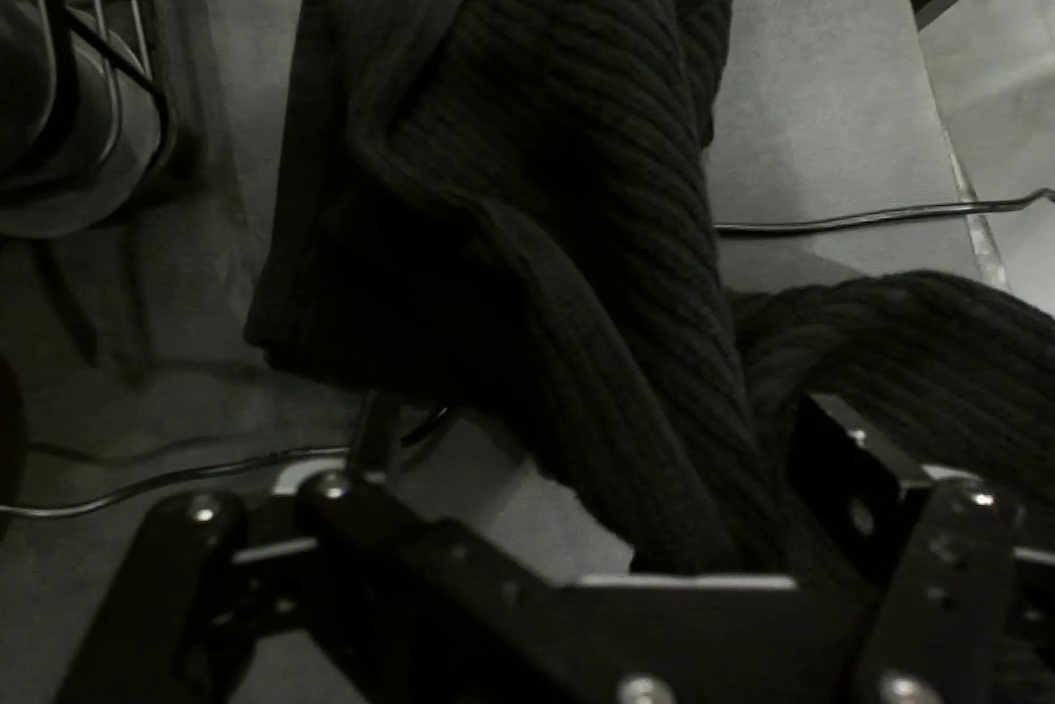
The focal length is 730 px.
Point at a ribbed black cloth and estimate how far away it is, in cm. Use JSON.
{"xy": [563, 135], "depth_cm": 19.4}
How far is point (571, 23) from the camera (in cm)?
19.6
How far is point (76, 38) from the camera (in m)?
0.222
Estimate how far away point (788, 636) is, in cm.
8.7
